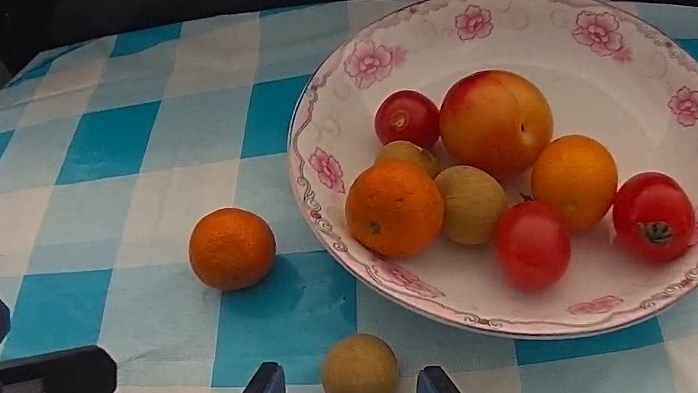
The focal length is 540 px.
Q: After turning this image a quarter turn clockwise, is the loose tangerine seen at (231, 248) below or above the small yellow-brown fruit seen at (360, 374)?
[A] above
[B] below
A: A
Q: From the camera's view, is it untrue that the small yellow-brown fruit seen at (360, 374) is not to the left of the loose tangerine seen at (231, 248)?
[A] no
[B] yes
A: A
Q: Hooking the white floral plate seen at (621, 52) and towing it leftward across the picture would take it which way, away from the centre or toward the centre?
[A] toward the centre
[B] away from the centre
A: A
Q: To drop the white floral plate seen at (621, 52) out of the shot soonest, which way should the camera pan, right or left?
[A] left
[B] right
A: A
